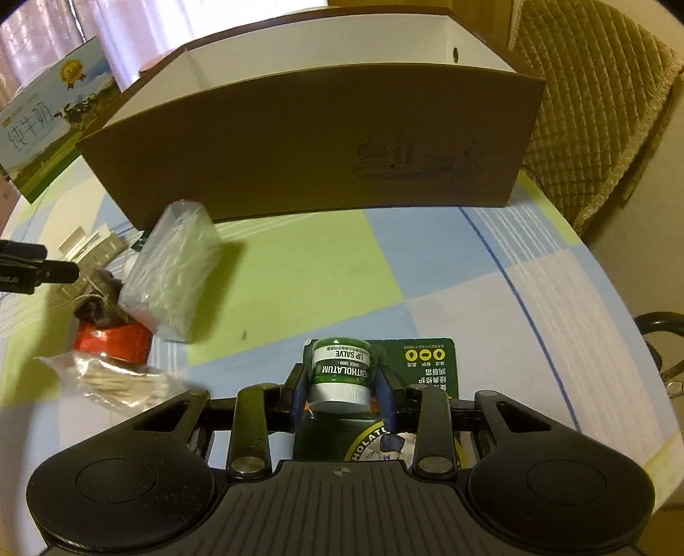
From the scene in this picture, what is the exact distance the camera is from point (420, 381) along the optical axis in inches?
6.02

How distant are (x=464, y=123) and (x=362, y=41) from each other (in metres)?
0.245

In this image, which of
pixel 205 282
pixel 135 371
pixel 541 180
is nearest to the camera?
pixel 135 371

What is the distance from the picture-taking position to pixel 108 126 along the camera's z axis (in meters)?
0.157

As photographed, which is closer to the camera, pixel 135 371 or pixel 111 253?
pixel 135 371

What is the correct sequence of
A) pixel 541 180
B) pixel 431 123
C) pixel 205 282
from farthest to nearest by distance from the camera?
pixel 541 180 → pixel 205 282 → pixel 431 123

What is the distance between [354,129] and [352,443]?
174 mm

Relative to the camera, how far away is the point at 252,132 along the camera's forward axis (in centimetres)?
17.9

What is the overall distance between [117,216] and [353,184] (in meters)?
0.269

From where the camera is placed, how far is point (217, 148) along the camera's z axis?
0.619 ft

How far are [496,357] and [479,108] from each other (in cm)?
15.1

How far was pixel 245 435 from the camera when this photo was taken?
68 millimetres

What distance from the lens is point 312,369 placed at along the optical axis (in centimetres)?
13.4

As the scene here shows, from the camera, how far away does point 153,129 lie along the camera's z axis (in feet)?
0.548

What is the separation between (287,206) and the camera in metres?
0.243

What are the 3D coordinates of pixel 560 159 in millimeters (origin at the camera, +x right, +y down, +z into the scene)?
(493, -309, 546)

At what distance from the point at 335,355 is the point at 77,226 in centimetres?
38.8

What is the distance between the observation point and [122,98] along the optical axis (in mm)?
208

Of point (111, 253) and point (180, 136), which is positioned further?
point (111, 253)

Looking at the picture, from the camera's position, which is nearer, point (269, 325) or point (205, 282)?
point (269, 325)

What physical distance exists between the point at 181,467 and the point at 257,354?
5.57 inches

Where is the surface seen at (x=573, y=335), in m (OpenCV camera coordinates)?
(0.154, 0.025, 0.171)

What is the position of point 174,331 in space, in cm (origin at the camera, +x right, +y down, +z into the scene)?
(-10.8, 2.2, 18.8)
